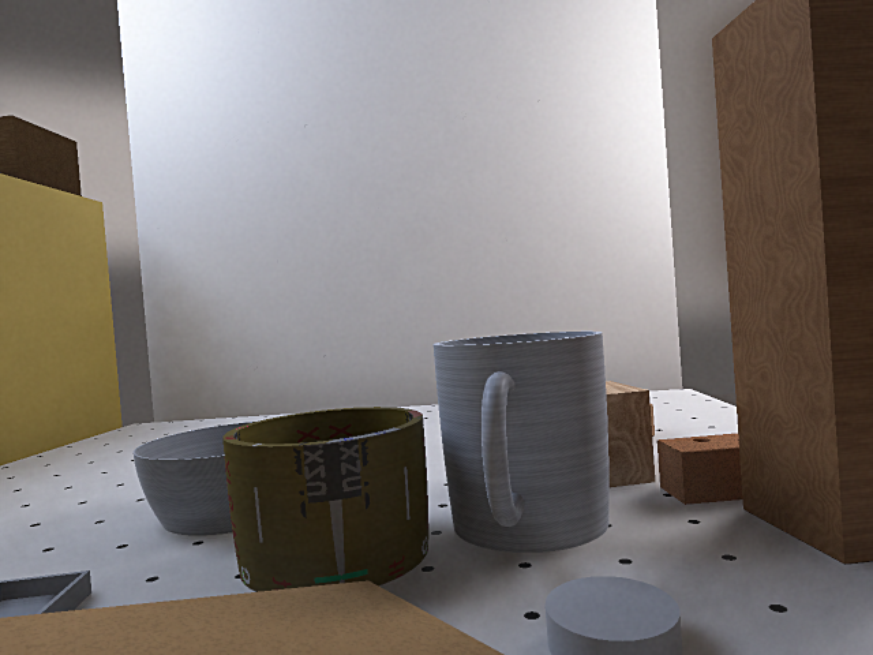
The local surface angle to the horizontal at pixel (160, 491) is 77 deg.
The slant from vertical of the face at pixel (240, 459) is 0 deg.
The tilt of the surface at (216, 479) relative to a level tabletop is 81 deg.
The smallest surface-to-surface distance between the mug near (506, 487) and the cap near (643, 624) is 1.5 in.
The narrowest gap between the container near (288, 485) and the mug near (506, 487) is 0.4 in.
